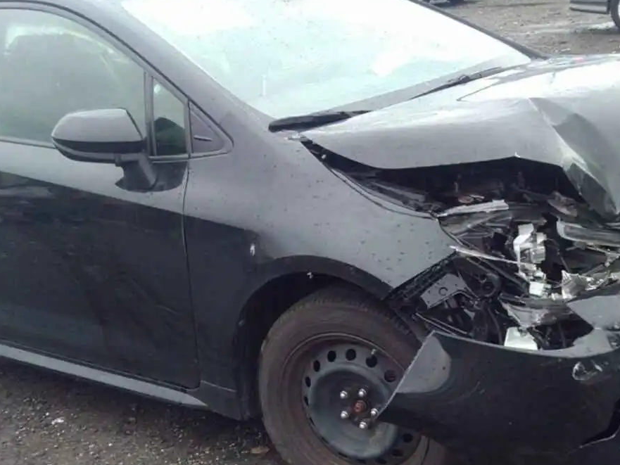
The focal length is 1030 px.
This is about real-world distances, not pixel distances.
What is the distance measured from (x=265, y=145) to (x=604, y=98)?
3.51ft

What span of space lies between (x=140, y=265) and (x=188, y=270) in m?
0.23

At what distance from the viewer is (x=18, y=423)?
4.42 meters

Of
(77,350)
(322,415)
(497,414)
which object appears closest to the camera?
(497,414)

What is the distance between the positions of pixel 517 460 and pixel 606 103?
1125 millimetres

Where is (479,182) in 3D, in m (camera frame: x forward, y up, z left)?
(3.06, 0.15, -0.50)

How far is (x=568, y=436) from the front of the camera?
2.77m

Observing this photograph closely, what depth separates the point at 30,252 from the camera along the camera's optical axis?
4000mm

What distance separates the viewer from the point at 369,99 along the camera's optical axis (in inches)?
147

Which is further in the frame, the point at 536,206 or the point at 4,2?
the point at 4,2

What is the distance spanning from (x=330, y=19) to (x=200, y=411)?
1646mm

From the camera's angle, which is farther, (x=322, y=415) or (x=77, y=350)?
(x=77, y=350)

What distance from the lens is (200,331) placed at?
3.57 meters

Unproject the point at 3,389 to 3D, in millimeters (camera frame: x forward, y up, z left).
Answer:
(4826, -738, 1437)

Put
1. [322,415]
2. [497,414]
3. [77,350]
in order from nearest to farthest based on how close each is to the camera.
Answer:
1. [497,414]
2. [322,415]
3. [77,350]

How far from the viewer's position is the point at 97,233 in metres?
3.74

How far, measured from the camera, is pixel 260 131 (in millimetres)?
3416

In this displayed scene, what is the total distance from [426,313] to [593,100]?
2.77 feet

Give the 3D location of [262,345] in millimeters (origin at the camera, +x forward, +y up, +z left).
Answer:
(3498, -385, 163)

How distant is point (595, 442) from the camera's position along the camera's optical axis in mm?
2792

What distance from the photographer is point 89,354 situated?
4008 mm

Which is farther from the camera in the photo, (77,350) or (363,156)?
(77,350)

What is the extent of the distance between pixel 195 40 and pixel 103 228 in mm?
749
